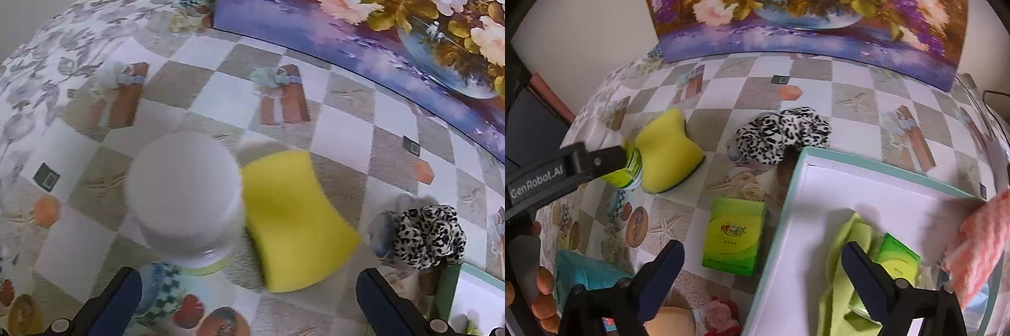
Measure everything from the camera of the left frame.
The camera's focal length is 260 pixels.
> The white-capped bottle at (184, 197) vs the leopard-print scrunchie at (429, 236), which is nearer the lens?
The white-capped bottle is the nearer one.
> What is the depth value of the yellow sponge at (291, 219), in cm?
Roughly 17.9 cm from the viewpoint.
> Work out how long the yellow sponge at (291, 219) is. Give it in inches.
I'd guess 3.9 in.
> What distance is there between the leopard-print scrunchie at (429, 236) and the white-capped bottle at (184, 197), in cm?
19.6 cm
